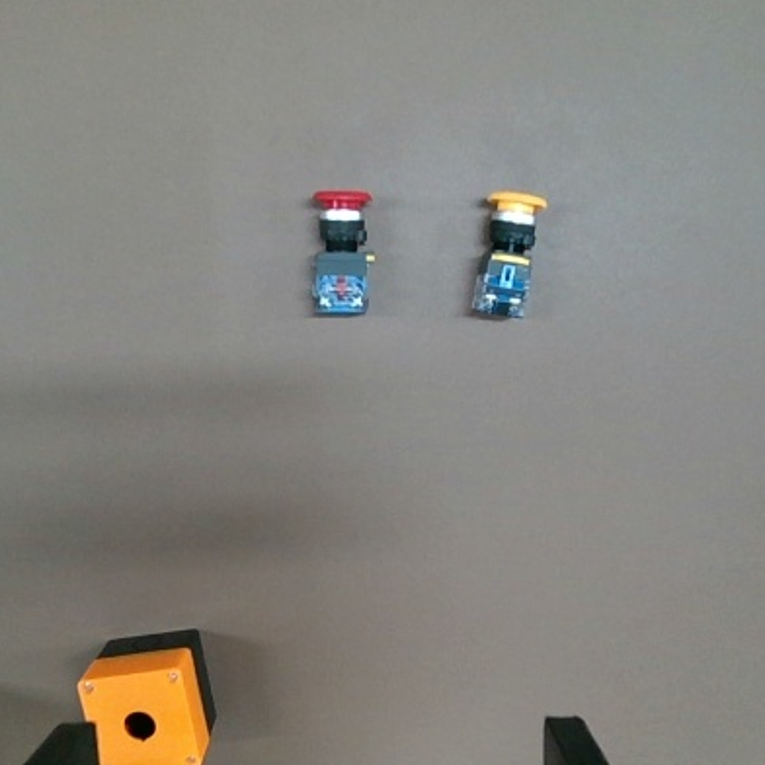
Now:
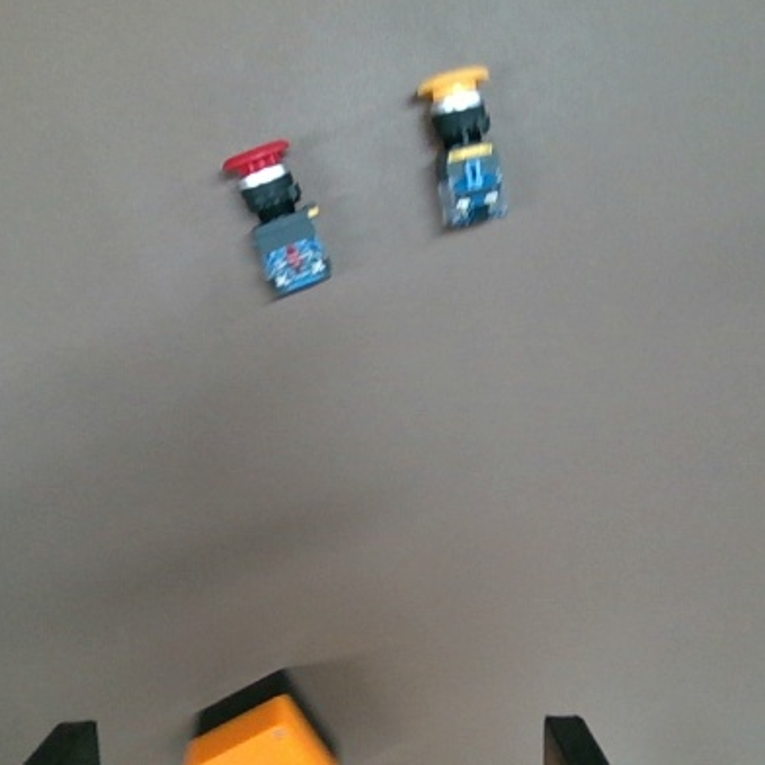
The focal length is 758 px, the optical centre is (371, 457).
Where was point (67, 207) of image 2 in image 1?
[177, 180]
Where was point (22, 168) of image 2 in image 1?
[154, 136]
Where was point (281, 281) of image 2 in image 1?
[324, 302]
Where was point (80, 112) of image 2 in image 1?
[219, 112]
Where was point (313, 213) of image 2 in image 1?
[370, 259]
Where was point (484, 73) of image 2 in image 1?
[544, 204]
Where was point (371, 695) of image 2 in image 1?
[263, 682]
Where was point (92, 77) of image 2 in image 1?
[239, 89]
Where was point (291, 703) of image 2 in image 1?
[191, 659]
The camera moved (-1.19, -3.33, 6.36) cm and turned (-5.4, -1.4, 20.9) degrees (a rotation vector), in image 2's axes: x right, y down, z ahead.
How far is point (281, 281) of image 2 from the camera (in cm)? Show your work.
In image 1: (324, 302)
Lens distortion: small
Corrected for the turn = (324, 302) rotated by (5.4, 1.4, -20.9) degrees = (275, 252)
Parallax in y = 252 − 281 = -29 px
Pixels from centre = 252 − 457 = -205 px
Depth = (focal length × move down − pixels from centre × move ahead) ÷ parallax = (758 × (-3.33) − (-205) × 6.36) ÷ (-29) = (-2524.14 − (-1303.8)) ÷ (-29) = -1220.34 ÷ (-29) = 42.1 cm
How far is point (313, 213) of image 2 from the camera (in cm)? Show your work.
In image 1: (370, 259)
Lens distortion: small
Corrected for the turn = (370, 259) rotated by (5.4, 1.4, -20.9) degrees = (303, 193)
Parallax in y = 193 − 213 = -20 px
Pixels from centre = 193 − 457 = -264 px
Depth = (focal length × move down − pixels from centre × move ahead) ÷ parallax = (758 × (-3.33) − (-264) × 6.36) ÷ (-20) = (-2524.14 − (-1679.04)) ÷ (-20) = -845.1 ÷ (-20) = 42.3 cm
